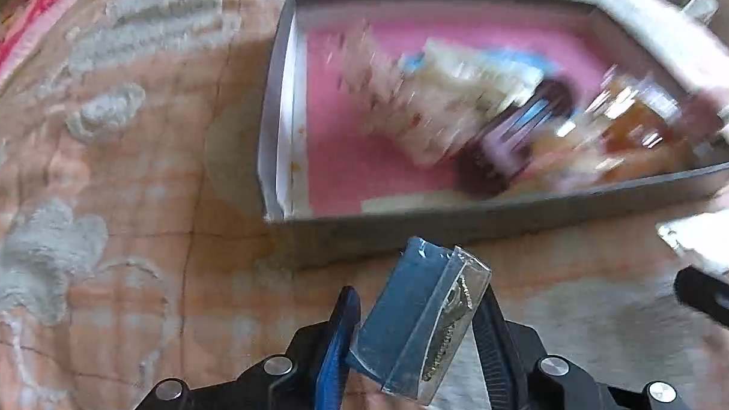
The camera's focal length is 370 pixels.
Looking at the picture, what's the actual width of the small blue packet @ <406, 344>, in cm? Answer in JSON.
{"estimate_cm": 2.5}
